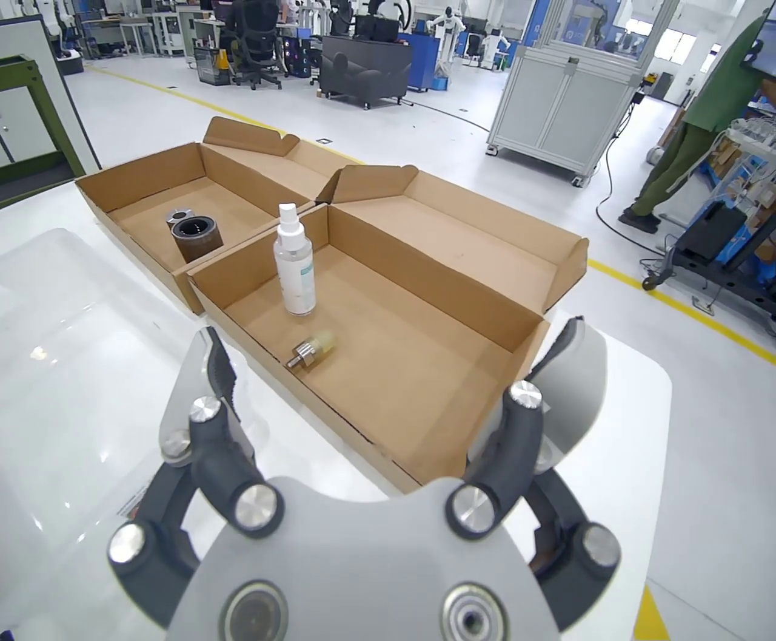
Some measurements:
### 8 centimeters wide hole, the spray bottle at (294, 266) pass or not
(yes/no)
yes

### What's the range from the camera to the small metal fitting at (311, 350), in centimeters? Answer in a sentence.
Along the camera's viewing axis, the small metal fitting at (311, 350) is 30.9 centimeters out.

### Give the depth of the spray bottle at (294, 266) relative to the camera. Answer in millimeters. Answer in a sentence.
The spray bottle at (294, 266) appears at a camera distance of 302 millimeters.

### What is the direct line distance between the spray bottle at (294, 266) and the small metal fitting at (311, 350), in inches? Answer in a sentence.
A string stretched from the spray bottle at (294, 266) to the small metal fitting at (311, 350) would measure 3.5 inches.

